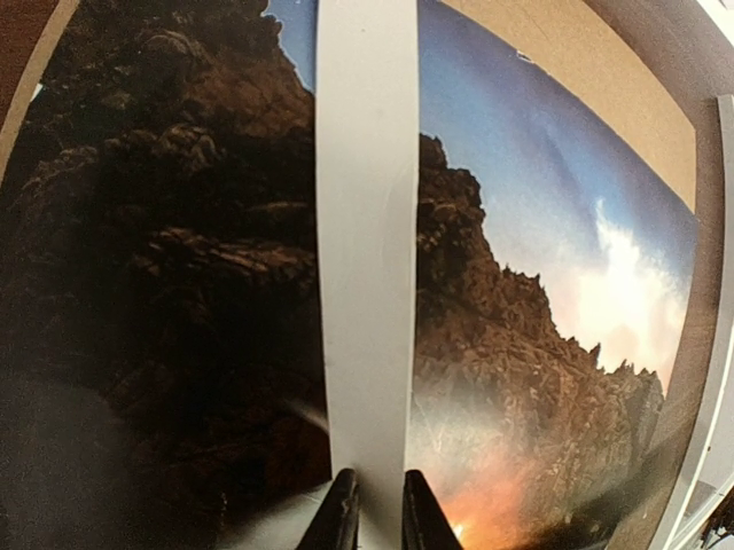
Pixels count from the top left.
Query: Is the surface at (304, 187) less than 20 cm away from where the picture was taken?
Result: Yes.
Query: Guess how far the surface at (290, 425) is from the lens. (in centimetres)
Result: 9.3 cm.
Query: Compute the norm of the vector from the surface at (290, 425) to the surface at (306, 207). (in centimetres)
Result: 5.5 cm.
